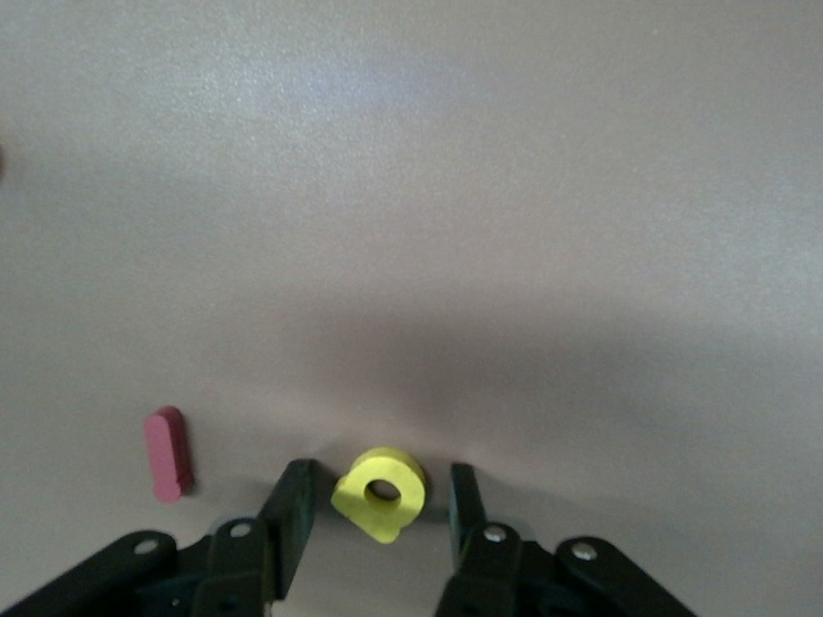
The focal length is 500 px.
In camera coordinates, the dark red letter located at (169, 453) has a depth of 0.149 meters.
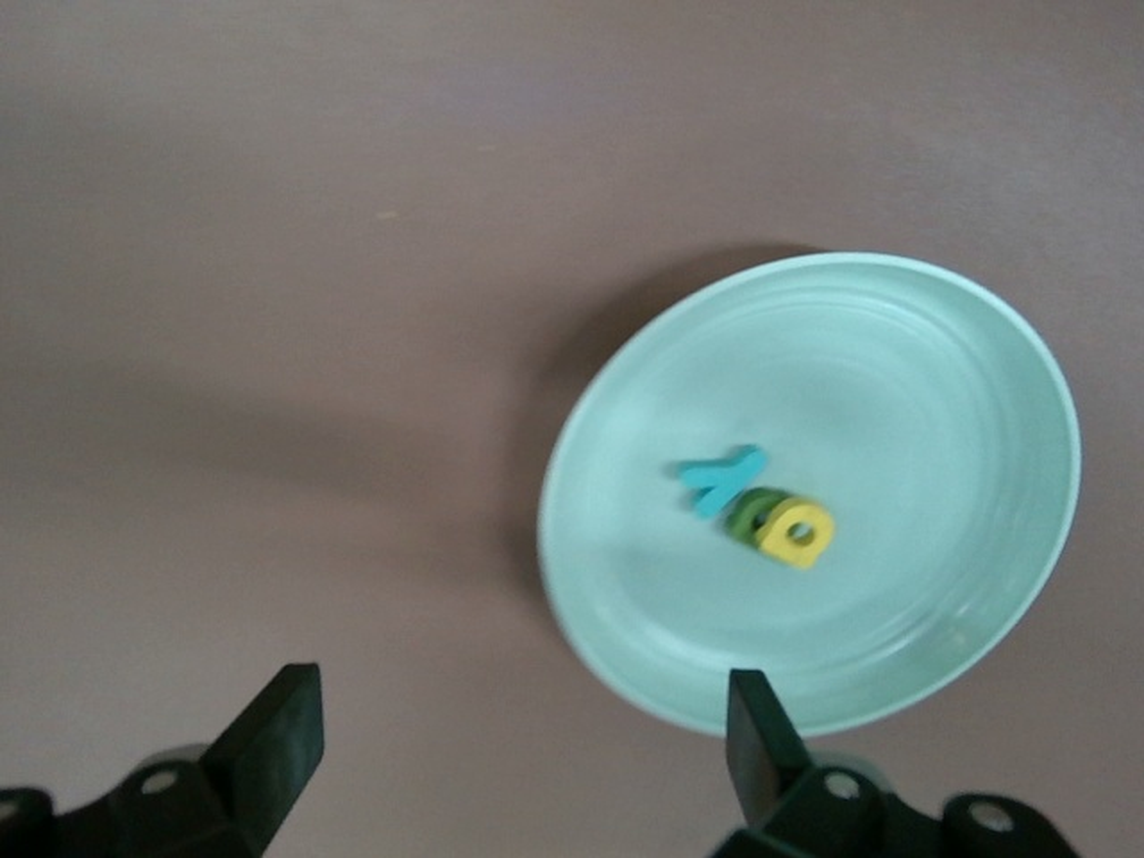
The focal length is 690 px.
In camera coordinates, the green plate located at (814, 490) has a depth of 0.273 meters.
